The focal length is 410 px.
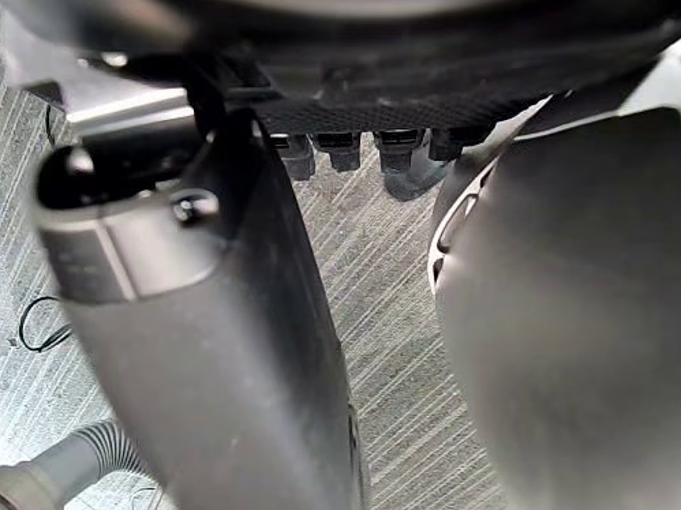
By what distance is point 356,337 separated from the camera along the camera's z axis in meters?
0.686

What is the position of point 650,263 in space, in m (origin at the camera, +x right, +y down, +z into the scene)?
(0.085, 0.002, 0.108)

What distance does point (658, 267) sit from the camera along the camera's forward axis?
0.346 ft

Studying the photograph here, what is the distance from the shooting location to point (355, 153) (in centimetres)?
11.7

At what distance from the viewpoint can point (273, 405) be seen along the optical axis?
5.5 centimetres

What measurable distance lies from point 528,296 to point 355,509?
90 mm

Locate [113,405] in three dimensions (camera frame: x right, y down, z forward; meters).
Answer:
(-0.028, 0.019, 0.053)

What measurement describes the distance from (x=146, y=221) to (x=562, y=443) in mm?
117

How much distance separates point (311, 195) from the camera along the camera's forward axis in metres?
0.623

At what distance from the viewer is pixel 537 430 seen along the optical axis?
117mm

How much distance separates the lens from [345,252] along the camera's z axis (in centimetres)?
64.1

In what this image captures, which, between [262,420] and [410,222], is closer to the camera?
[262,420]

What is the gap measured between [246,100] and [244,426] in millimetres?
47

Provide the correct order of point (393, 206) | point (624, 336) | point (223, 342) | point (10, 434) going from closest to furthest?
point (223, 342) → point (624, 336) → point (393, 206) → point (10, 434)

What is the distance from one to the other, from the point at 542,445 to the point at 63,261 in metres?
0.123

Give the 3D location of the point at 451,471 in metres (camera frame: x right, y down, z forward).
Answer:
(0.197, 0.384, 0.727)

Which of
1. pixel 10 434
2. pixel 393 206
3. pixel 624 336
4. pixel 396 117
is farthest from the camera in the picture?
pixel 10 434

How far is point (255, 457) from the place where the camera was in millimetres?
57

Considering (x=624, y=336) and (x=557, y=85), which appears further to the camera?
(x=624, y=336)

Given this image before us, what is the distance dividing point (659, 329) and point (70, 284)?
0.121 meters

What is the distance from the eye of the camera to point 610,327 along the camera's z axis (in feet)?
0.353

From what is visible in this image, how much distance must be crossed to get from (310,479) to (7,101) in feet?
2.898

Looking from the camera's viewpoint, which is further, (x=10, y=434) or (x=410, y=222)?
(x=10, y=434)
